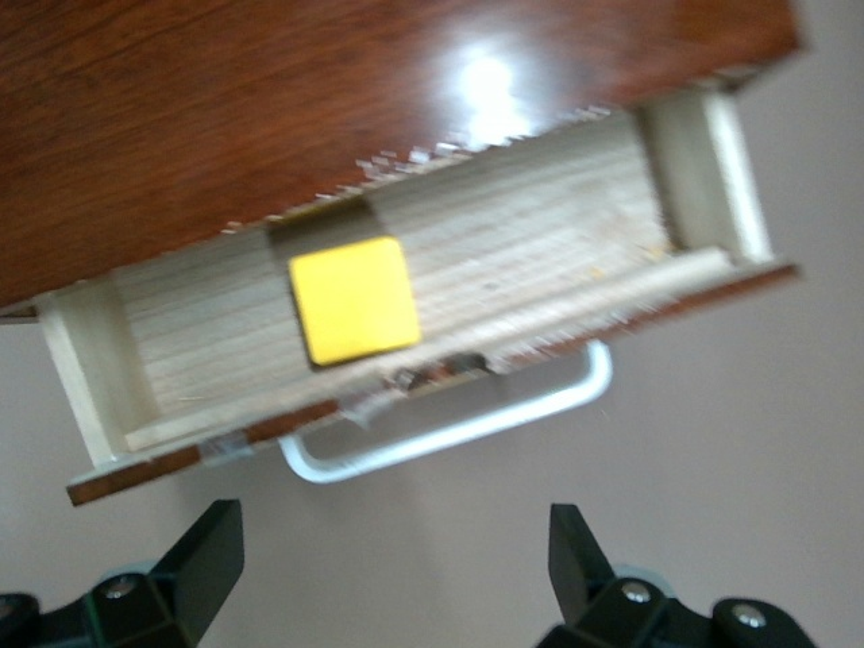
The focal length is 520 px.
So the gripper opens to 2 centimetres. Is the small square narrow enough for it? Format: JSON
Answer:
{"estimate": false}
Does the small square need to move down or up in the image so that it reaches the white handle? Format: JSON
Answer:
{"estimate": "down"}
